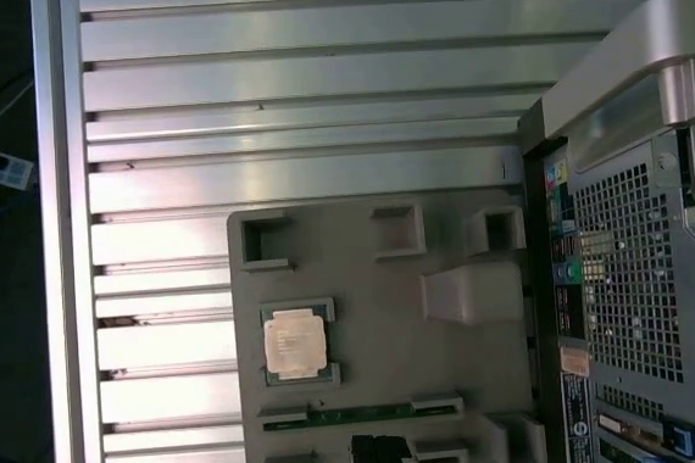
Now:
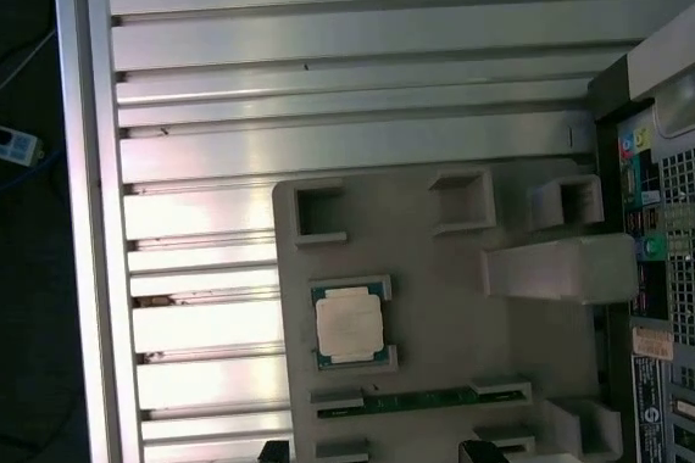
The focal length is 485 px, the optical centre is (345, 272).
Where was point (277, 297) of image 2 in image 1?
[231, 318]
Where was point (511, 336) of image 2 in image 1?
[449, 355]
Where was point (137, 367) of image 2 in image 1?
[100, 383]
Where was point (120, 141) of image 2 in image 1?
[89, 175]
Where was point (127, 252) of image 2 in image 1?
[93, 277]
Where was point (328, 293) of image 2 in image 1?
[275, 314]
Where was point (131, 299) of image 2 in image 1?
[96, 320]
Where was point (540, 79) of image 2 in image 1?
[476, 118]
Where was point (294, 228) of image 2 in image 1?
[240, 255]
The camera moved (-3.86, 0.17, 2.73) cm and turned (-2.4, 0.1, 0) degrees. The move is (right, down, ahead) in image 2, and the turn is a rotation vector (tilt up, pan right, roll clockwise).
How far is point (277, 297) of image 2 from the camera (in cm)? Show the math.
Match in image 1: (231, 318)
Lens distortion: small
Without the rotation = (231, 318) rotated by (2.4, -0.1, 0) degrees = (230, 298)
Shift in x = 230 - 277 = -47 px
Pixels from centre = 230 - 345 = -115 px
Depth = (focal length * move right - pixels from centre * move ahead) / shift = (485 * (-3.86) - (-115) * 2.73) / (-47) = (-1872.1 - (-313.95)) / (-47) = -1558.15 / (-47) = 33.2 cm
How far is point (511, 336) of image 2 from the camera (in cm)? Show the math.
Match in image 1: (449, 355)
Lens distortion: small
Without the rotation = (449, 355) rotated by (2.4, -0.1, 0) degrees = (447, 334)
Shift in x = 447 - 511 = -64 px
Pixels from centre = 447 - 345 = 102 px
Depth = (focal length * move right - pixels from centre * move ahead) / shift = (485 * (-3.86) - 102 * 2.73) / (-64) = (-1872.1 - 278.46) / (-64) = -2150.56 / (-64) = 33.6 cm
